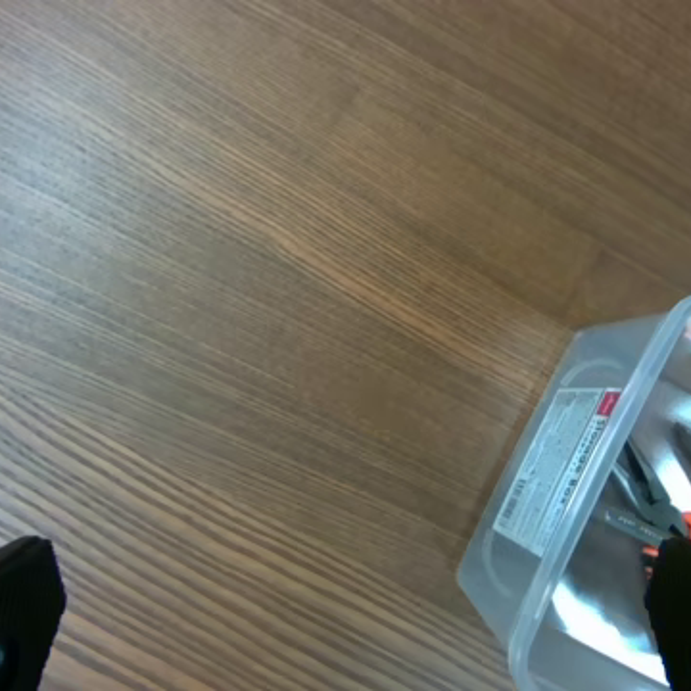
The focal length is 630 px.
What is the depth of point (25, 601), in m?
0.086
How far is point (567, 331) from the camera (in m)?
0.355
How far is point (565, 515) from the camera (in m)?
0.249
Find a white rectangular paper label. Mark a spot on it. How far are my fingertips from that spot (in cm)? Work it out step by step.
Where the fingertips would meet: pixel (353, 568), depth ≈ 9.5 cm
White rectangular paper label: pixel (578, 411), depth ≈ 28.9 cm
Ahead = object depth - fingertip depth = 28.9 - 9.5 = 19.4 cm
Right of the fingertips ≈ 10.3 cm
Down from the fingertips ≈ -0.4 cm
Straight-line distance = sqrt(ahead^2 + right^2 + down^2) = sqrt(19.4^2 + 10.3^2 + (-0.4)^2) = 22.0 cm
